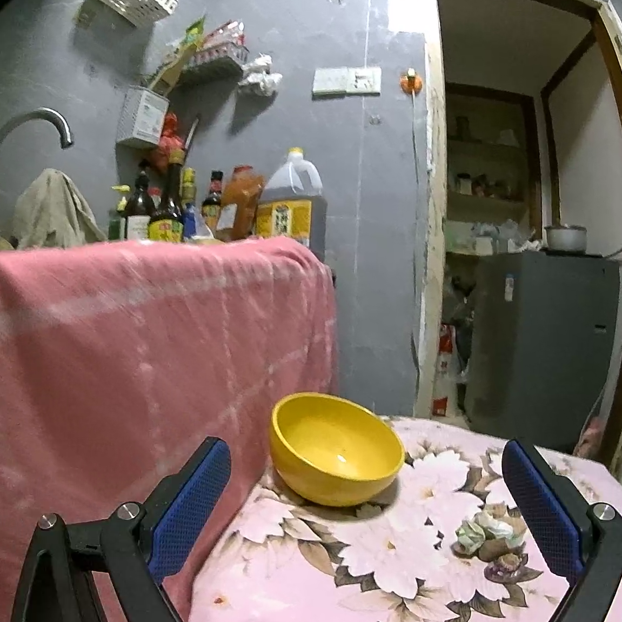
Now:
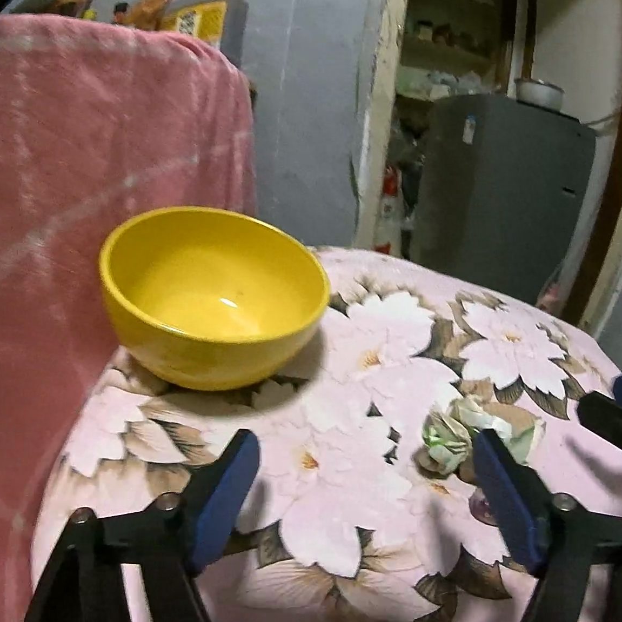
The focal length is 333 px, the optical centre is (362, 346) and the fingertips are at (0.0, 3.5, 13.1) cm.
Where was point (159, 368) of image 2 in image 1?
[305, 489]
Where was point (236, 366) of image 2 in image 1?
[351, 493]
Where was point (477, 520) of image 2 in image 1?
[487, 579]
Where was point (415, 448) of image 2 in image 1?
[452, 542]
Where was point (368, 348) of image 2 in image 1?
[426, 486]
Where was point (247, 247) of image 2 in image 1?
[349, 422]
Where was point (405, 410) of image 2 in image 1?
[447, 522]
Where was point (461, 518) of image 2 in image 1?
[477, 578]
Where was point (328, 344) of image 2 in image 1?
[401, 484]
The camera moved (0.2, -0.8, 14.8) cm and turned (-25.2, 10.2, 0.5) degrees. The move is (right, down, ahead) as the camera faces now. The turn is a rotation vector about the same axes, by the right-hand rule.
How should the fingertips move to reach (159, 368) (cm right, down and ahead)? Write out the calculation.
In image 1: (305, 489)
Lens distortion: too large to triangulate
Depth ≈ 14.1 cm
Right of the camera ≈ -10.0 cm
Down from the camera ≈ 1.1 cm
From the fingertips = (right, down, depth) - fingertips = (-10.0, 1.1, 14.1) - (0.0, 3.5, 13.1) = (-10.0, -2.4, 1.0) cm
Would closing now pinch that exact spot? no
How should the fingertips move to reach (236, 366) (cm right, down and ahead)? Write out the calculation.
In image 1: (351, 493)
Lens distortion: too large to triangulate
Depth ≈ 14.6 cm
Right of the camera ≈ -5.8 cm
Down from the camera ≈ 0.9 cm
From the fingertips = (right, down, depth) - fingertips = (-5.8, 0.9, 14.6) - (0.0, 3.5, 13.1) = (-5.8, -2.6, 1.5) cm
Would closing now pinch that exact spot? no
